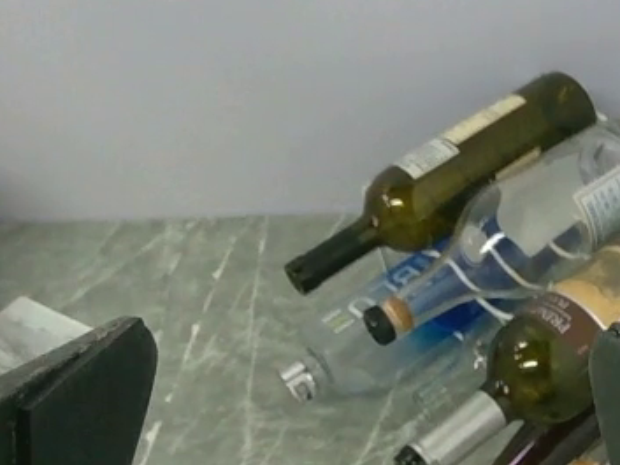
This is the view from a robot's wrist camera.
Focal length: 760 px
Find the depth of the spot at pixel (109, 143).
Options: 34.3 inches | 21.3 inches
34.3 inches
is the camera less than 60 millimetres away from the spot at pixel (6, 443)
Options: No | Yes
No
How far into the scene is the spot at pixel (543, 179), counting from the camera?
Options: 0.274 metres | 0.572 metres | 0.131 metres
0.572 metres
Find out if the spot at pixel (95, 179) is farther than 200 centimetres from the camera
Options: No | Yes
No
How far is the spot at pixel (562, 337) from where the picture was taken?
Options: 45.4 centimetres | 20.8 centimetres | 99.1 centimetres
45.4 centimetres
